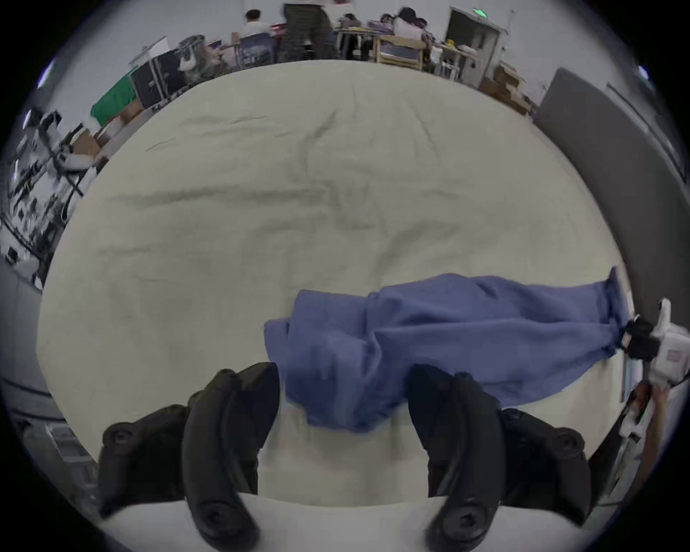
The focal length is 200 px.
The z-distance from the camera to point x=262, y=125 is 26 centimeters.
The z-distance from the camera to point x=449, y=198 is 21 centimeters.
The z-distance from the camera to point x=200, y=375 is 13 centimeters.
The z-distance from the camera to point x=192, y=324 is 14 centimeters.
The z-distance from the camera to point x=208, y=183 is 21 centimeters.
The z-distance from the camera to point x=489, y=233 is 20 centimeters.
